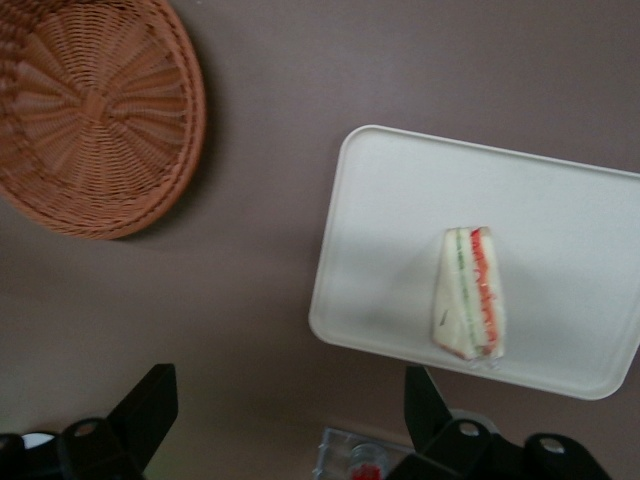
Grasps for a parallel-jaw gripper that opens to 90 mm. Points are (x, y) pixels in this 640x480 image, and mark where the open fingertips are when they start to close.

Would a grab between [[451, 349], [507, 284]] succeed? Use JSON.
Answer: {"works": false, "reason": "slips"}

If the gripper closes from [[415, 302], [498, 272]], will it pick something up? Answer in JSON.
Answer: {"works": false, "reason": "slips"}

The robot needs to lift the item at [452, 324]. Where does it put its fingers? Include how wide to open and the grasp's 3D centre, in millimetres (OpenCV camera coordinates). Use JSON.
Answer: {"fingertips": [[432, 347], [519, 322]], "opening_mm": 89, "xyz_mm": [156, 92, 396]}

